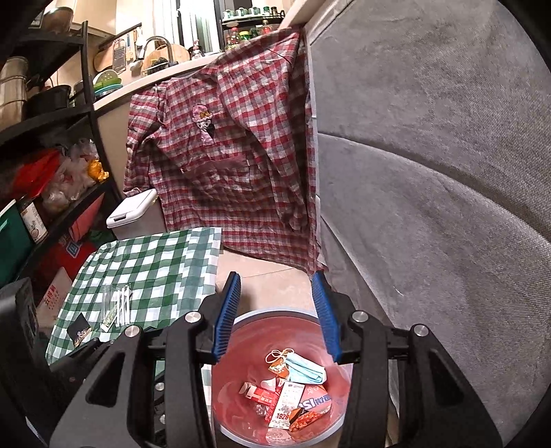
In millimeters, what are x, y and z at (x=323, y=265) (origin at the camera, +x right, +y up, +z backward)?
(131, -107, -566)

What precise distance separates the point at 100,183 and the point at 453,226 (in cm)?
106.1

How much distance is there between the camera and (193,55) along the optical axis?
907mm

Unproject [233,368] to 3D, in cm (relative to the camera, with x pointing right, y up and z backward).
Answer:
(-8.6, -29.1, -35.5)

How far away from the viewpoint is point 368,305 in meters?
0.289

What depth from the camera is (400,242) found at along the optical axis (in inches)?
7.86

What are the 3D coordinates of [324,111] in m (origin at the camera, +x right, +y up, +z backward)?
(0.090, 0.210, -0.341)

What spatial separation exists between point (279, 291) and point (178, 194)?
582 mm

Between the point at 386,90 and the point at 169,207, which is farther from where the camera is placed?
the point at 169,207

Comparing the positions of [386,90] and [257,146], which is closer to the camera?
[386,90]

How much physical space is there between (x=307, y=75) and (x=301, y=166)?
0.750 feet

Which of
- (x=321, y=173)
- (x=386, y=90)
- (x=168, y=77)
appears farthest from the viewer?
(x=168, y=77)

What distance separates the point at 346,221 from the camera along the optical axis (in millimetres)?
346

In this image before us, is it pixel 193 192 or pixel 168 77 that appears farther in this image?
pixel 193 192

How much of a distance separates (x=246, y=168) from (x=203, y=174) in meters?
0.198

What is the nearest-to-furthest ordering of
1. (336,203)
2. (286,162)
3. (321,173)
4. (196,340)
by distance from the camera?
(196,340)
(336,203)
(321,173)
(286,162)

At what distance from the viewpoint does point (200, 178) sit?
754 mm

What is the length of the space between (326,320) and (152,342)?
0.076 metres

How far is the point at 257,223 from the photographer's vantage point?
0.792 meters

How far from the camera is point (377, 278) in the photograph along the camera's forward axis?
0.842 feet

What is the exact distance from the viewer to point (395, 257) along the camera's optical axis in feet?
0.694

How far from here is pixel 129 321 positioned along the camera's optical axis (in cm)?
30.6

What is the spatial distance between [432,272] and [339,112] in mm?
260
